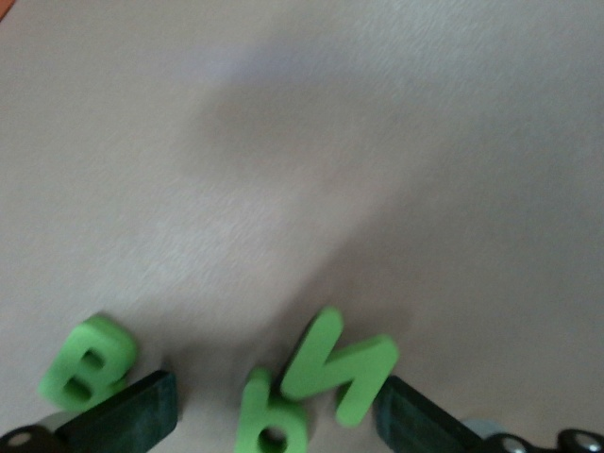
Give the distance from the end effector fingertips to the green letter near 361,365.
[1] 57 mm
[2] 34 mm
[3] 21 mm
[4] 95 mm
1
